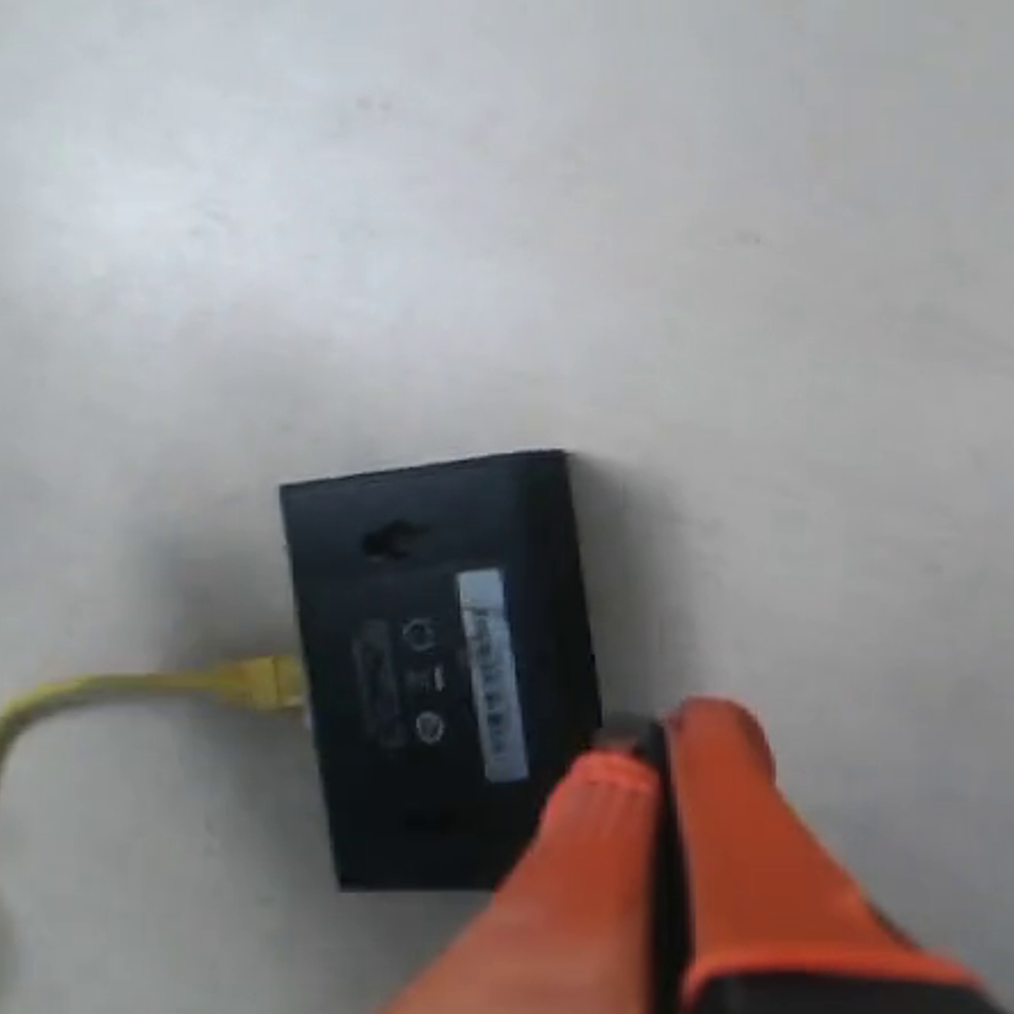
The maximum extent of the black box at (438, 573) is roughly 82mm.
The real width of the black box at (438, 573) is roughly 58mm.
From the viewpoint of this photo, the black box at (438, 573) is 222mm away.
